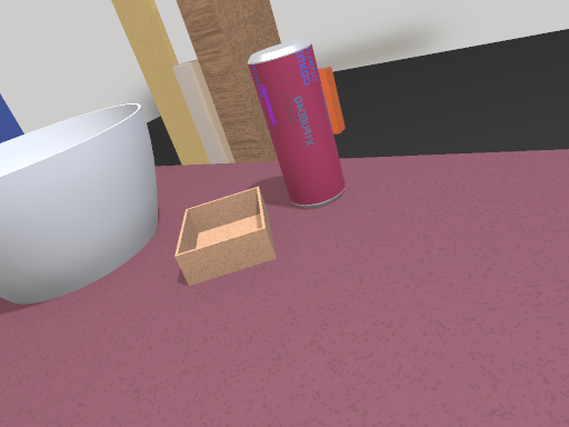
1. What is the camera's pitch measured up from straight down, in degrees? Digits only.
64
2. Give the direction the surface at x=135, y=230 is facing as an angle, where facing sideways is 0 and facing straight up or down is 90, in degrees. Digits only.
22
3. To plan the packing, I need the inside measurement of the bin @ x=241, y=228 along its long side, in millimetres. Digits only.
77
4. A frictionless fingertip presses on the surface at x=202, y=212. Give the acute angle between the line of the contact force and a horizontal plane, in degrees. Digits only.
0
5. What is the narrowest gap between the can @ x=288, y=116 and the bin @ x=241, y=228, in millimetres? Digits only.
23
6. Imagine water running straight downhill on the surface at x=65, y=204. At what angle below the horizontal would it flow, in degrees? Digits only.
77
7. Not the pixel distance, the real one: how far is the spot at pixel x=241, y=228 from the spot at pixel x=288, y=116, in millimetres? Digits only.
107
